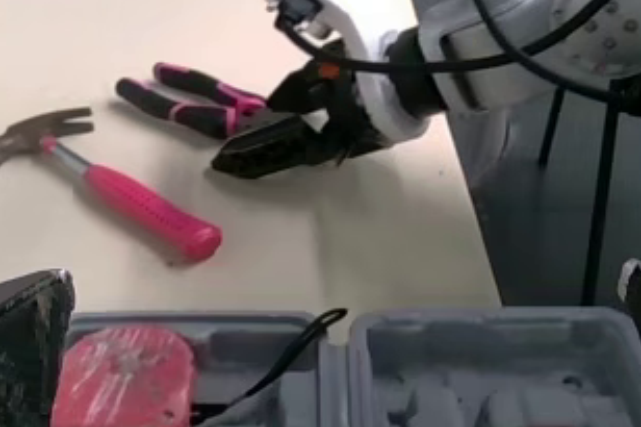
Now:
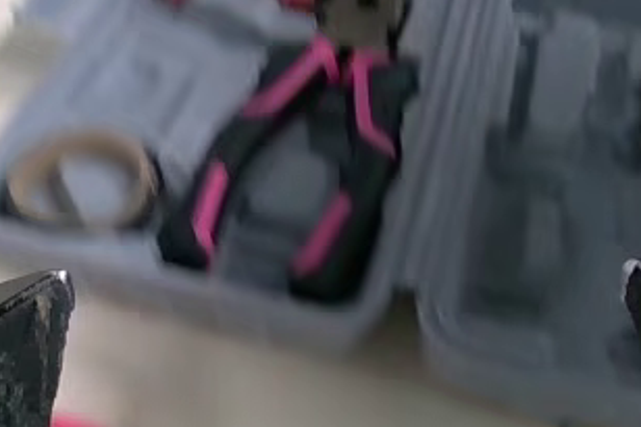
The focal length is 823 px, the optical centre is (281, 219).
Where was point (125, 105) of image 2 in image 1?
out of view
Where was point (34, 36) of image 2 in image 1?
out of view
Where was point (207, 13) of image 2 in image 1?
out of view
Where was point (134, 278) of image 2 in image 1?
out of view
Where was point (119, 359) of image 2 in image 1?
out of view
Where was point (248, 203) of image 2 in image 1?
out of view
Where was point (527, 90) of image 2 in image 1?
out of view
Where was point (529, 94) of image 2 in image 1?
out of view
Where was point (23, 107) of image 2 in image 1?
out of view
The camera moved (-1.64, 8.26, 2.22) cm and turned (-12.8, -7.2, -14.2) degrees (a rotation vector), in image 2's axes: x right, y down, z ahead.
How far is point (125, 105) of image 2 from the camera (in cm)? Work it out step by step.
In image 1: out of view, so can't triangulate
Depth by eye ~ 25.5 cm
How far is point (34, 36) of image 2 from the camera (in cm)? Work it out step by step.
In image 1: out of view, so can't triangulate
Depth by eye ~ 27.7 cm
